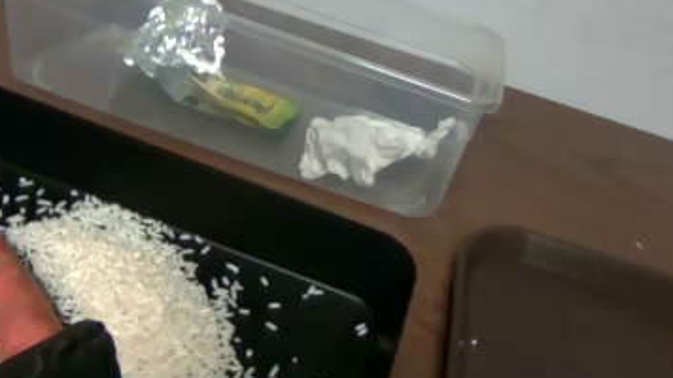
Query: What's the camera depth reading for point [517, 240]? (in inches)
Result: 15.4 in from the camera.
Query: Could you tell me how far apart point [517, 240] and point [225, 65] really are? (in inches)
Result: The distance is about 8.4 in.
Query: Which one's nearer, point [225, 65] or point [31, 335]?
Result: That would be point [31, 335].
Query: distance camera point [237, 223]
(in inches)
Result: It's about 13.2 in away.
Query: For this image, determine the depth of point [76, 121]. (in inches)
Result: Looks like 13.2 in.
Query: What distance separates point [350, 154] from the camera? (in inches)
Result: Depth: 15.2 in.
